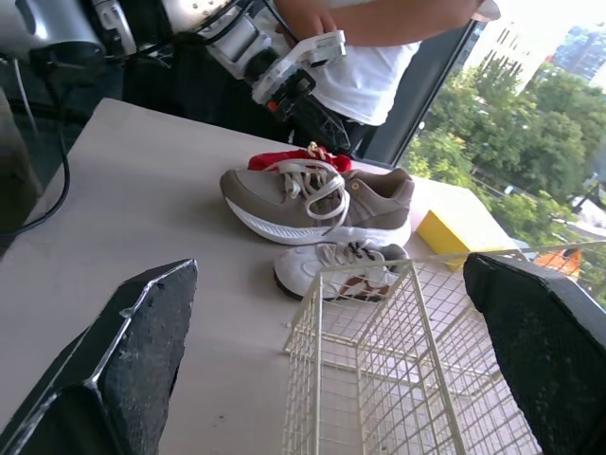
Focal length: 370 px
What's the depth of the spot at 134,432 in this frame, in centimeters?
6.4 cm
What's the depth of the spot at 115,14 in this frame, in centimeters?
32.5 cm
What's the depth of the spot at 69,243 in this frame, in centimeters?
36.0 cm
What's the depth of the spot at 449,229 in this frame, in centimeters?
54.7 cm
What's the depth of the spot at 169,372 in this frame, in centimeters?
8.0 cm
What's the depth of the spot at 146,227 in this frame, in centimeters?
40.9 cm
